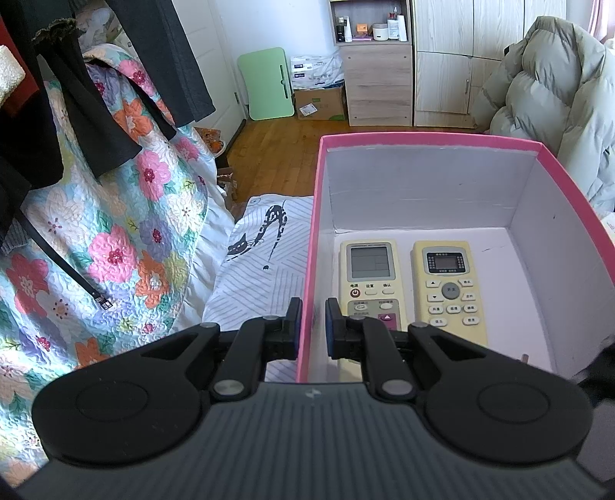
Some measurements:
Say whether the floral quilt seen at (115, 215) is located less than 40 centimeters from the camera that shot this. No
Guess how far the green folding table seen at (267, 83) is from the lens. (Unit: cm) Estimated at 195.6 centimeters.
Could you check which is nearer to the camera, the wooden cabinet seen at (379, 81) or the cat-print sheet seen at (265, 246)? The cat-print sheet is closest.
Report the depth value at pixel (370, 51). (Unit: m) Approximately 1.456 meters.
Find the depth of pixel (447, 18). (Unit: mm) It's 1158 millimeters away.
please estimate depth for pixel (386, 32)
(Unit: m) Depth: 1.383 meters.
